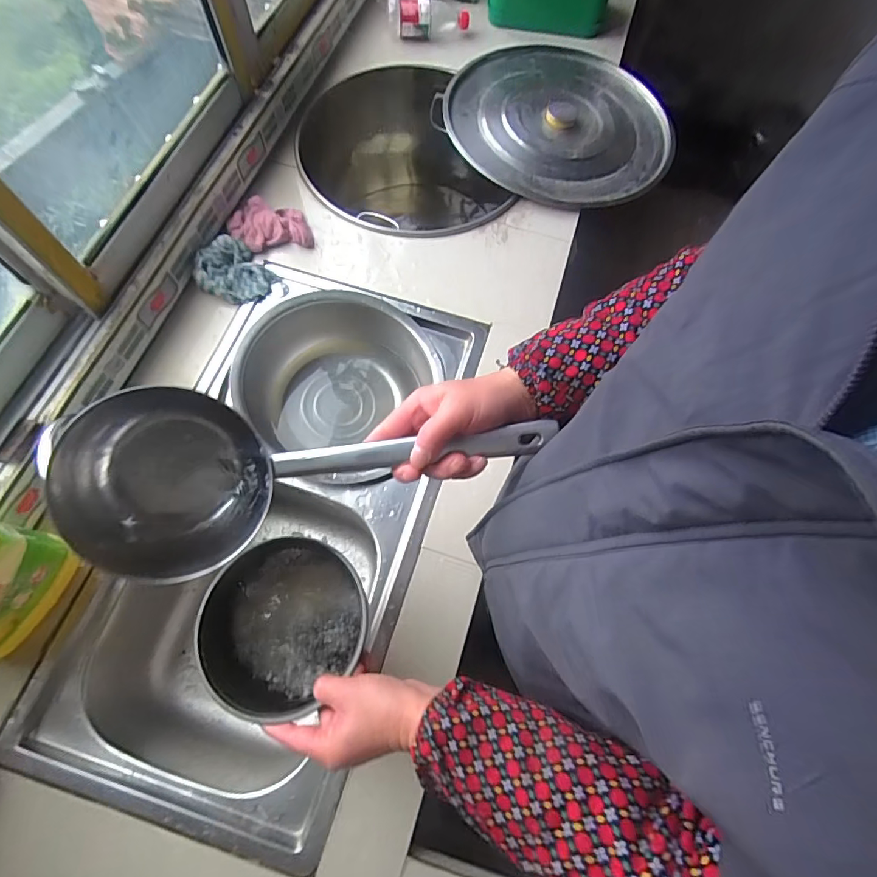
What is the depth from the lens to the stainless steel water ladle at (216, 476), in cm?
38.7
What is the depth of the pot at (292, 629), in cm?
48.6
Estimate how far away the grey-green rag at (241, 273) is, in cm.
75.9
